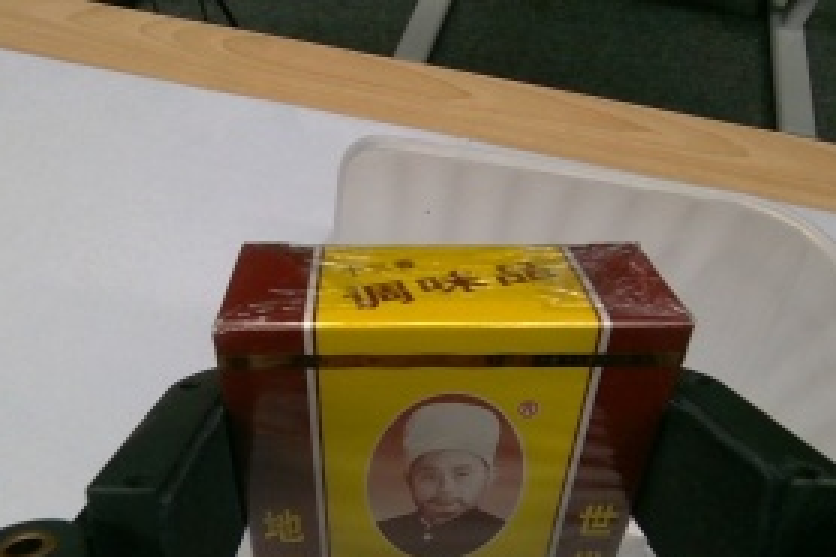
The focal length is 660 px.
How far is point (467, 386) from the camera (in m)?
0.080
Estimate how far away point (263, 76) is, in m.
0.339
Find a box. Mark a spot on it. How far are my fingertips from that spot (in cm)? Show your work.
Where the fingertips would meet: pixel (435, 399), depth ≈ 11.2 cm
Box: pixel (449, 374), depth ≈ 7.9 cm
Forward = object depth − fingertip depth = 7.9 − 11.2 = -3.3 cm
Right of the fingertips ≈ -0.1 cm
Down from the fingertips ≈ -0.5 cm
Total distance = √(forward² + right² + down²) = √((-3.3)² + (-0.1)² + (-0.5)²) = 3.3 cm
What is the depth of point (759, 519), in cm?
6.8
